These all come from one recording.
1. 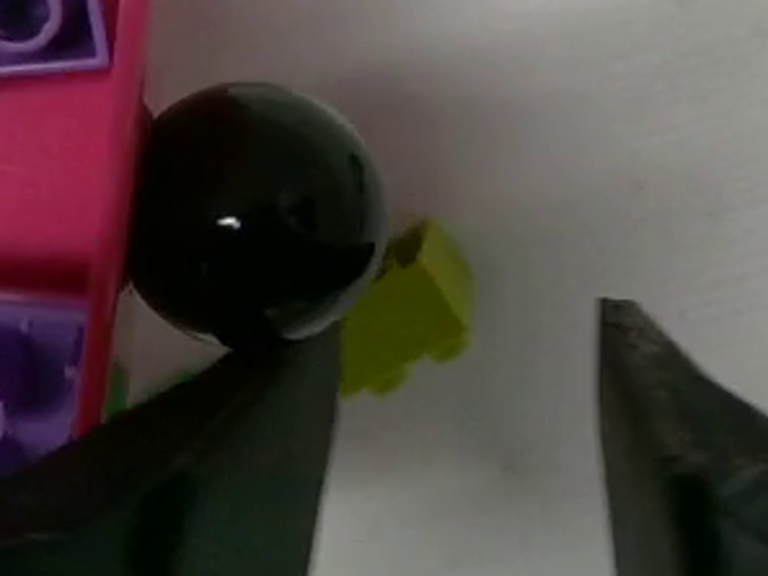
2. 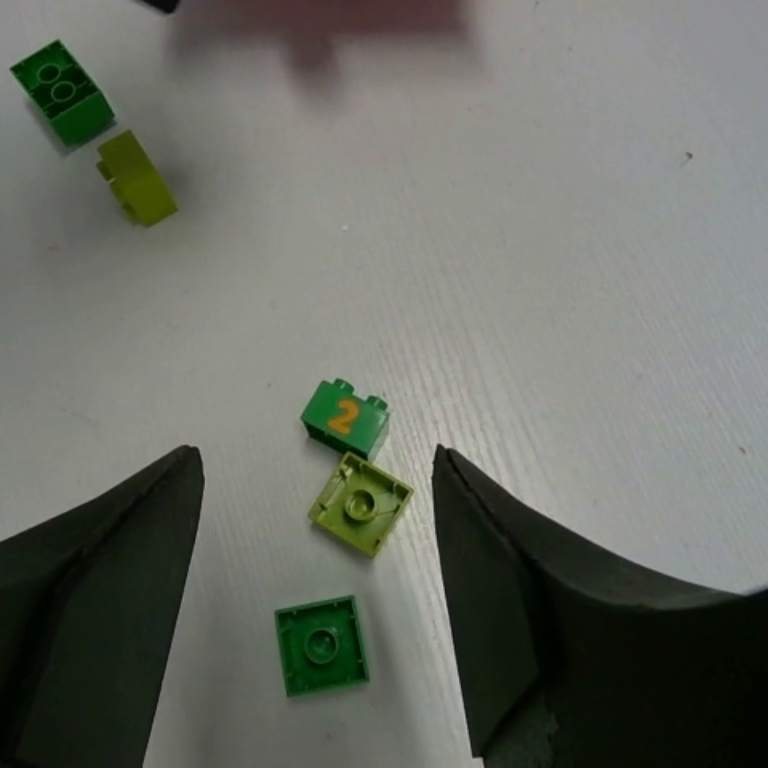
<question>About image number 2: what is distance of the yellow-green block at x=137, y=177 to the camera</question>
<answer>29.7 centimeters</answer>
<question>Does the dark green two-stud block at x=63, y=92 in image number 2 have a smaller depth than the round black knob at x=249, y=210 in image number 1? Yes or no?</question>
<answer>no</answer>
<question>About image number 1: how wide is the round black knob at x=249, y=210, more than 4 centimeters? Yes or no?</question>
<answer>no</answer>
